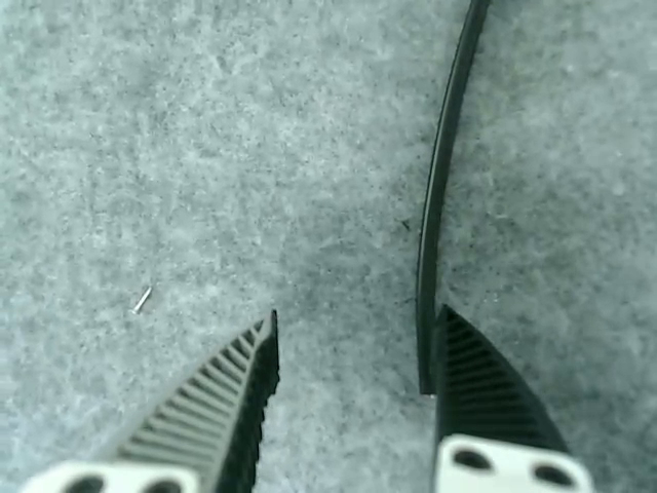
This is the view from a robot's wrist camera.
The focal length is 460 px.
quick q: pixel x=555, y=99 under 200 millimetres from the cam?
yes

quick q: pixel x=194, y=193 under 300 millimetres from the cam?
yes

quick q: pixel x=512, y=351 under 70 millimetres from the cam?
no

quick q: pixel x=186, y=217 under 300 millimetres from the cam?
yes

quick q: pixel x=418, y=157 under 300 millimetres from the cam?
yes

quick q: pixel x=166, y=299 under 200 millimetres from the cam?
yes

